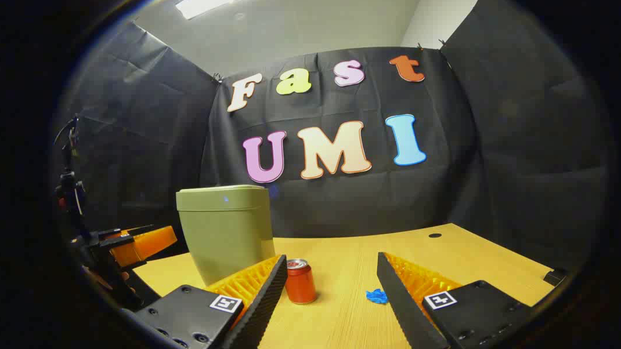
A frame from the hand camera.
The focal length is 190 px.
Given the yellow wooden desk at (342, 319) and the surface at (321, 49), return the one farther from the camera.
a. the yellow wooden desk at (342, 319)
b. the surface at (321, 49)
b. the surface at (321, 49)
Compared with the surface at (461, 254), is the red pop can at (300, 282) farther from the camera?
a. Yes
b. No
b. No
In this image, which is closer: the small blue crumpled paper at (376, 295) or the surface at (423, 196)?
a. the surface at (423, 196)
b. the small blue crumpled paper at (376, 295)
b. the small blue crumpled paper at (376, 295)
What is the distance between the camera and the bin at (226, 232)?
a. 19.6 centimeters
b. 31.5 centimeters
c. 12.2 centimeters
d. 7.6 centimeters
b. 31.5 centimeters
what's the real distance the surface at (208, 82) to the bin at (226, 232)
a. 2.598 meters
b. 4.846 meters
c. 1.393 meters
c. 1.393 meters
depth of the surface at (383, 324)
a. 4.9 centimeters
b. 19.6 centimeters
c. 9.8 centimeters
b. 19.6 centimeters
